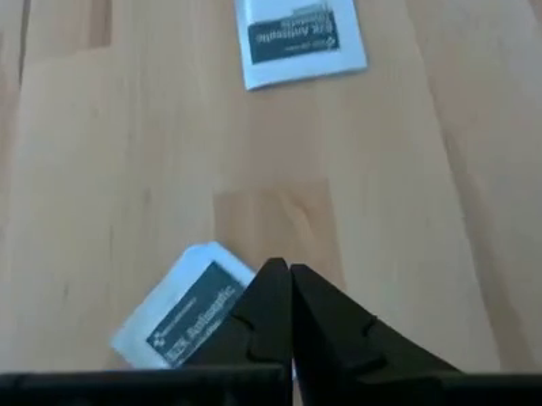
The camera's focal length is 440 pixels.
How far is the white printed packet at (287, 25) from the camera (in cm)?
18.5
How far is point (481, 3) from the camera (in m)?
0.176
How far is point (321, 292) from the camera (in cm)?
8.7
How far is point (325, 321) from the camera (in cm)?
7.5
